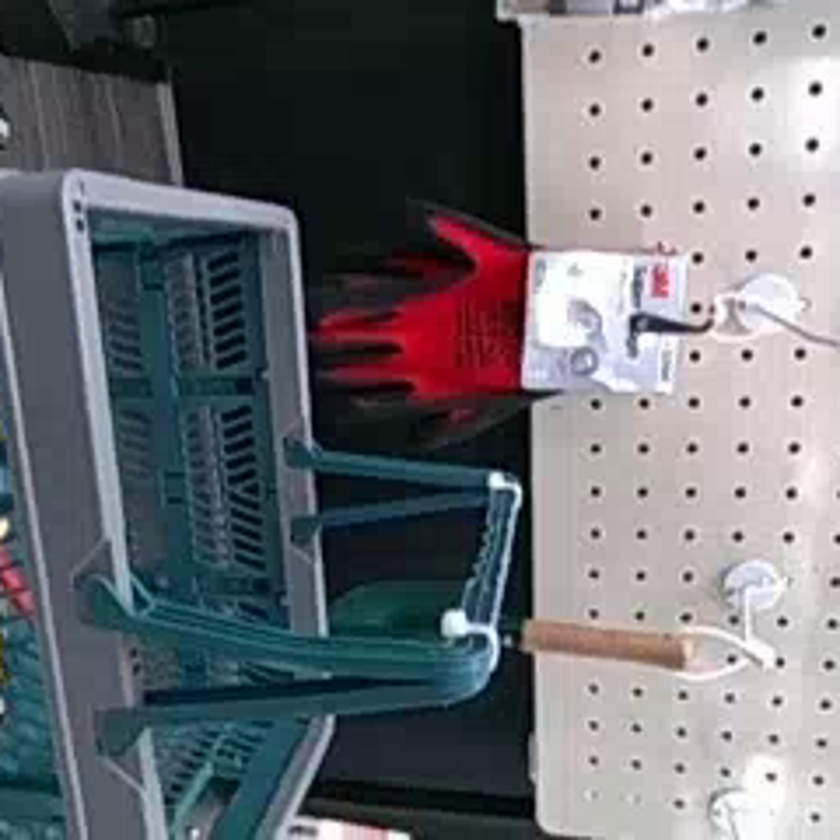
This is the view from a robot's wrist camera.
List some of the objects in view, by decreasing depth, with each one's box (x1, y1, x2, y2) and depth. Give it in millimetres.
white wall hook: [679, 560, 788, 682], 474 mm
red black work glove: [312, 206, 546, 448], 429 mm

